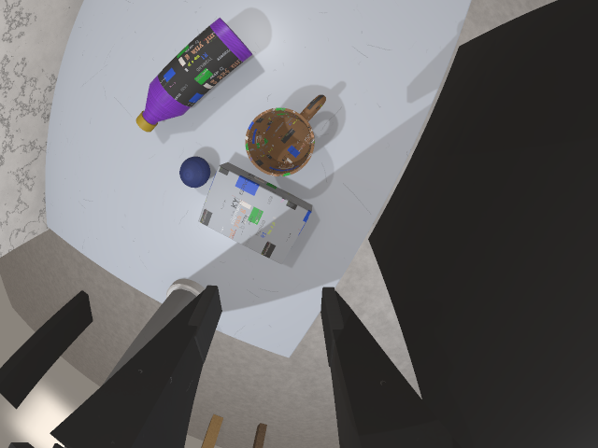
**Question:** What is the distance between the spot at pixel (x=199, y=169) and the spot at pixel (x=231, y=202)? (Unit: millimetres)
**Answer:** 59

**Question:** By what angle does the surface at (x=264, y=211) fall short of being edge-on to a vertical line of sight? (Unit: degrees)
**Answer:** 90

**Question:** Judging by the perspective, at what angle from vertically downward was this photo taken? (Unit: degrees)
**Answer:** 21

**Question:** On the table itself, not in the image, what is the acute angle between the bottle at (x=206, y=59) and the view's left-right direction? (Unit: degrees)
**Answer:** 36

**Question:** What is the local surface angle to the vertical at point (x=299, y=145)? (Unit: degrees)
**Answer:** 90

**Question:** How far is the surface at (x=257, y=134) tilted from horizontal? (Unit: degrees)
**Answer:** 87

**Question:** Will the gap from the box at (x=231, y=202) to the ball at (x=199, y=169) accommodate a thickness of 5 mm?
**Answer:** yes

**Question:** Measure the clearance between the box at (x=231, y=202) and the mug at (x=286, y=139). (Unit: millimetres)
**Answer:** 27

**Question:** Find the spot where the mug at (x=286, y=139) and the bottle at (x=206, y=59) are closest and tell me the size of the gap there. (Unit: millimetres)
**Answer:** 76

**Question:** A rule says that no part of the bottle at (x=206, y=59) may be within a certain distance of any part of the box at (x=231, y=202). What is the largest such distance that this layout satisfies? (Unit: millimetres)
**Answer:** 86

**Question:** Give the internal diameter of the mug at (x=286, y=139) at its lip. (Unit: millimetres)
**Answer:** 67

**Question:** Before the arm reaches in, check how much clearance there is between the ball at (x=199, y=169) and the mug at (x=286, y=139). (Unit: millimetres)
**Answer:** 73

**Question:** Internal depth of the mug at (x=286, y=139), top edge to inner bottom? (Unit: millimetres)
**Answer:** 67

